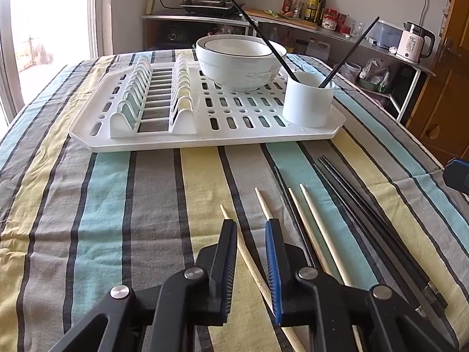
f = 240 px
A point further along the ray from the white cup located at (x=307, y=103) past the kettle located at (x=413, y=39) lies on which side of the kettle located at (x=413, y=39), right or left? right
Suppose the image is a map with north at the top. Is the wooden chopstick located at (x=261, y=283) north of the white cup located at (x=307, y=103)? no
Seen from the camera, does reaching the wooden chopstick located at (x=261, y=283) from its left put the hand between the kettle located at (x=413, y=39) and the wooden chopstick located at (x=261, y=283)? no
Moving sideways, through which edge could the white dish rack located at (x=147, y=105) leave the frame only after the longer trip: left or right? right
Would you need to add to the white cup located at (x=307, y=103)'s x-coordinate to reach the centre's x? no
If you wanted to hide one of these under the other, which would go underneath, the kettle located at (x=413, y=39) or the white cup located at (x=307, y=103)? the white cup
